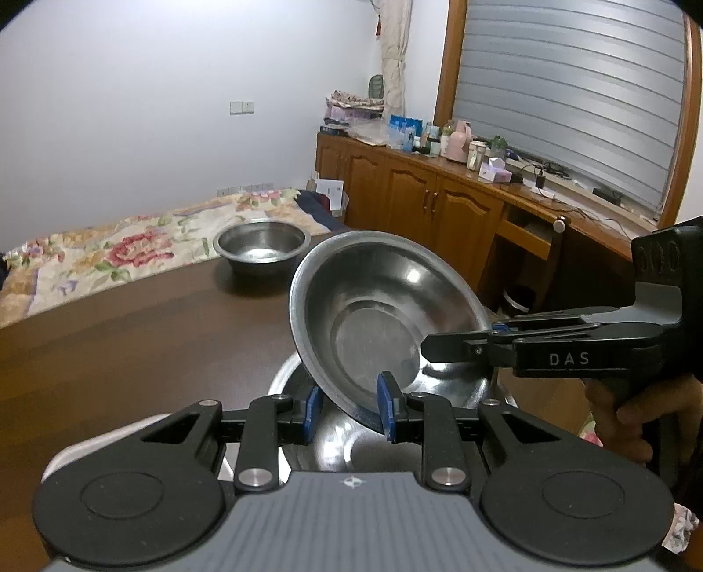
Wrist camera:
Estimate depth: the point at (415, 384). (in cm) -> 19.9
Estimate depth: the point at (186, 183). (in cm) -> 172.7
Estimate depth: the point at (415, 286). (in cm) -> 22.4
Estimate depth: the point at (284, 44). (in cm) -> 154.1
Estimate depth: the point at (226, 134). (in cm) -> 170.8
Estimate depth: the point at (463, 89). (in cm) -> 152.9
